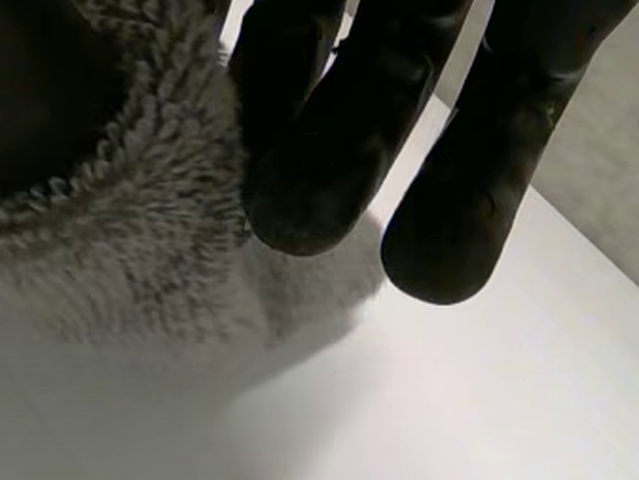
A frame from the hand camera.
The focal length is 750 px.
### What's the length of the vector from pixel 222,427 to pixel 67,463? Measure in inches. Number only.
1.8

### What's the length of the vector from pixel 215,380 to pixel 586,272? Measure in inches. Number only.
16.7

### What's the length of the vector from pixel 622,262 to pixel 511,101? Measure in inches. Number only.
21.4

### Is pixel 222,427 set back farther from the camera than pixel 511,101?
Yes

